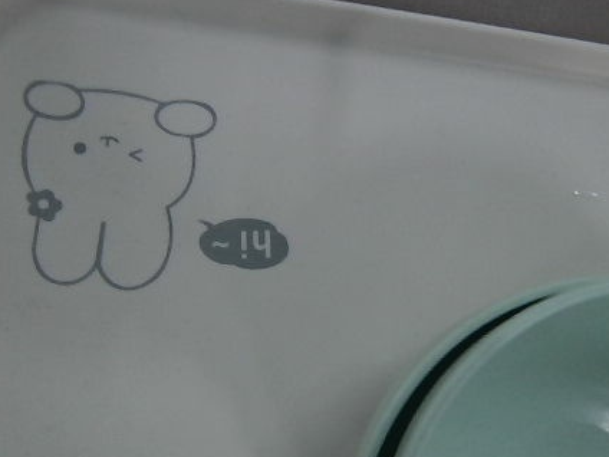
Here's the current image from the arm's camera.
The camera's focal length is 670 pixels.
Prompt: Where along the depth axis is point x=299, y=298, counting from the camera (millimeters)? Number only.
Response: 217

Prompt: need distance point x=56, y=433 to point x=257, y=224
(Unit: millimeters) Number only.
Response: 89

Prompt: I'd like to know the distance between point x=161, y=338 and point x=230, y=351. (Unit: millimeters) Number only.
Response: 22

Prompt: Report the depth value at point x=161, y=338. (Unit: millimeters) Number only.
Response: 213

Prompt: Can you measure point x=9, y=219 to point x=233, y=243 (millimeters)? Number only.
Response: 69

Prompt: What's the range from the camera to point x=9, y=219 (millimeters)? Number only.
Response: 211

Prompt: Let me know the depth of point x=257, y=224. (Unit: millimeters) Number only.
Response: 217

Prompt: Let me know the depth of point x=230, y=351. (Unit: millimeters) Number only.
Response: 215

